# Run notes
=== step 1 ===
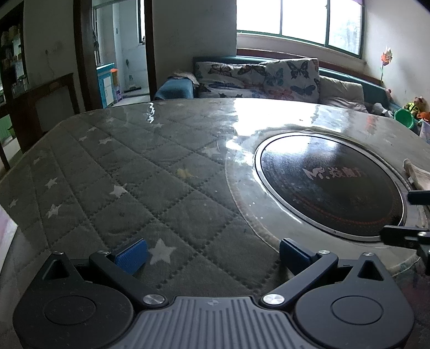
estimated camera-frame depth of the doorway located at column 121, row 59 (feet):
11
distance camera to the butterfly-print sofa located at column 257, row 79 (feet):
5
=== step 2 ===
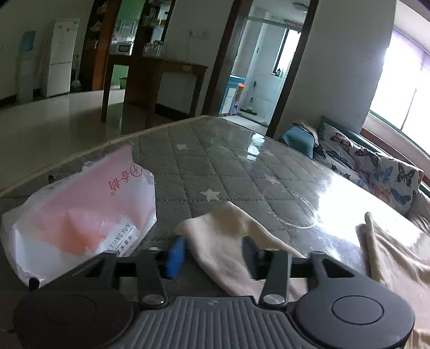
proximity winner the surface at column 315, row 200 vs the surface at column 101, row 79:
surface at column 315, row 200
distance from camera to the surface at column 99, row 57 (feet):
9
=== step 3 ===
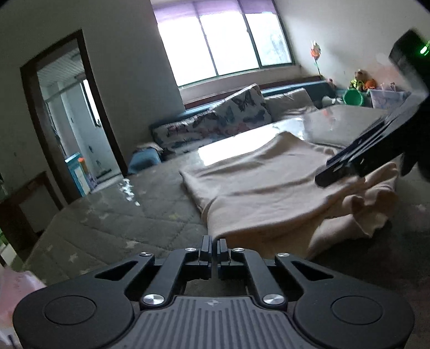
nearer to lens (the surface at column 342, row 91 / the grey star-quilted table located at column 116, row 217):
grey star-quilted table located at column 116, row 217
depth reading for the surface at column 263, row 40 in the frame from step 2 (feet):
11
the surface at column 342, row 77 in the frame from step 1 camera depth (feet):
6
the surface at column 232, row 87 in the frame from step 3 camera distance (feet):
9
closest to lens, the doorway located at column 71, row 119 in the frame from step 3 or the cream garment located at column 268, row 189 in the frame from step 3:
cream garment
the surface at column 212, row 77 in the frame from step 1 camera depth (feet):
5
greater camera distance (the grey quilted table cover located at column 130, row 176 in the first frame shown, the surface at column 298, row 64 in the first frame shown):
surface at column 298, row 64 in the first frame shown
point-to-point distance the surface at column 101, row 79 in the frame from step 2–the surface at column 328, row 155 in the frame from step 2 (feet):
12
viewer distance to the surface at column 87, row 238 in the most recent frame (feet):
1
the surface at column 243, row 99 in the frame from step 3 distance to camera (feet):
6
